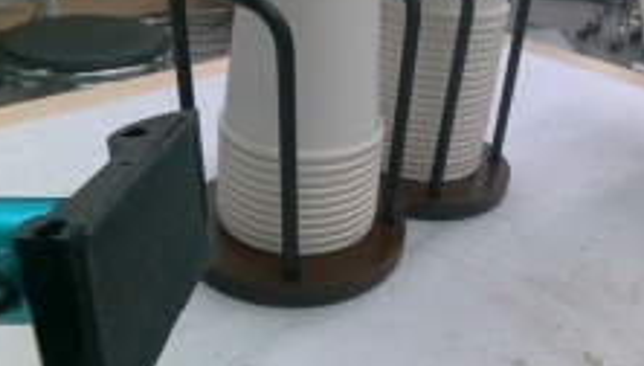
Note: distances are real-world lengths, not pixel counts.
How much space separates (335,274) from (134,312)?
7.71 inches

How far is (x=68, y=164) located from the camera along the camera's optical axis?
36.5cm

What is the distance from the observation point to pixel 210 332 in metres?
0.255

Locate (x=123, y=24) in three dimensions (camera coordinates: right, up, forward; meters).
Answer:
(-0.402, 0.324, 1.309)

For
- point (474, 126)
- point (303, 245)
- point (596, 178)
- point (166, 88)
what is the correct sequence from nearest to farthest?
1. point (303, 245)
2. point (474, 126)
3. point (596, 178)
4. point (166, 88)

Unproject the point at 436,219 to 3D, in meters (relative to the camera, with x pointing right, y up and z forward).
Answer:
(0.062, -0.019, 0.334)

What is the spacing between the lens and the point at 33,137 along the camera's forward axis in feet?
1.278

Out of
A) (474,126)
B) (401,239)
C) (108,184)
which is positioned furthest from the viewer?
(474,126)

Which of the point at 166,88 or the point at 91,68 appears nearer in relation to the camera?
the point at 166,88

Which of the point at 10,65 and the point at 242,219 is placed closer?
the point at 242,219

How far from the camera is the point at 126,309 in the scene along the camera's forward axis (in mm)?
80

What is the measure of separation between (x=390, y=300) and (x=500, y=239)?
8.1 cm

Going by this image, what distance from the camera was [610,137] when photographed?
0.450 meters

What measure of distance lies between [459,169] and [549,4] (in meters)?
3.541

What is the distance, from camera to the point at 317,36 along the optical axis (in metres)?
0.240

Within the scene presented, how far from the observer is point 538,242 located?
1.058ft

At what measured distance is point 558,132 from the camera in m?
0.451

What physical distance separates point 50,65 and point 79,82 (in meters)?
0.055

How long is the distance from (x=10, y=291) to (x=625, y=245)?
317 mm

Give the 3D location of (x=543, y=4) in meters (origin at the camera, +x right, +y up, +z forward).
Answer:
(1.283, 1.031, 3.482)

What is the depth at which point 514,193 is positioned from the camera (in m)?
0.368

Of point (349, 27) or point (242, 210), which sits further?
point (242, 210)

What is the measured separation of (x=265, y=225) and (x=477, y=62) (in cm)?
13.6
